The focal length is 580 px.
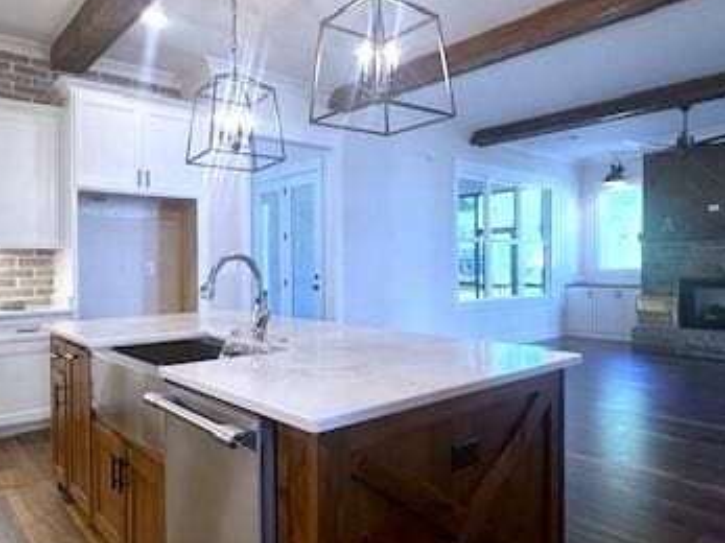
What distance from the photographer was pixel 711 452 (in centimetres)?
348

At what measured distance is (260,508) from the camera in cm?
145

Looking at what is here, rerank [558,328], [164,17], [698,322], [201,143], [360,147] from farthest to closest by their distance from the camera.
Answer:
[558,328], [698,322], [360,147], [201,143], [164,17]

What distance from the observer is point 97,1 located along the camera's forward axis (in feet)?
11.3

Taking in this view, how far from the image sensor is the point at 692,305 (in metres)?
7.08

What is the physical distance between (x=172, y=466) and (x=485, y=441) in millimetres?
970

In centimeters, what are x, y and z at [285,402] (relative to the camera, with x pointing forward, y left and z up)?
(141, 18, -31)

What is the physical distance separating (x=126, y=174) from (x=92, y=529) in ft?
8.47

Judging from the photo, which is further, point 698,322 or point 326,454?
point 698,322

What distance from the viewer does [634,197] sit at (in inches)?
325

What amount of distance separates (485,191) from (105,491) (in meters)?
6.11

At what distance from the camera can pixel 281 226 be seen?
22.6ft

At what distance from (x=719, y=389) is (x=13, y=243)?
5.91 meters

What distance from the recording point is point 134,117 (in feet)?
14.6

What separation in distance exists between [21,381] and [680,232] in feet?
23.3

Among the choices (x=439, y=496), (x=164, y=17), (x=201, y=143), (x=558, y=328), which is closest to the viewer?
(x=439, y=496)

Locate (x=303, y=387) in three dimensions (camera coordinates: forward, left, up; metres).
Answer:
(1.57, 0.15, -0.31)

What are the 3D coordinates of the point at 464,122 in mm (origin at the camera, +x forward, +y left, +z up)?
(6779, -1230, 1762)

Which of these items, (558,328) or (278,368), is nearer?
(278,368)

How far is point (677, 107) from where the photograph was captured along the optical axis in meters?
5.45

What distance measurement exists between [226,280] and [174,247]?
0.53 m

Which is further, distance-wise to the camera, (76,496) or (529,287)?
(529,287)

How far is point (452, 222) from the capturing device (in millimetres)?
6911
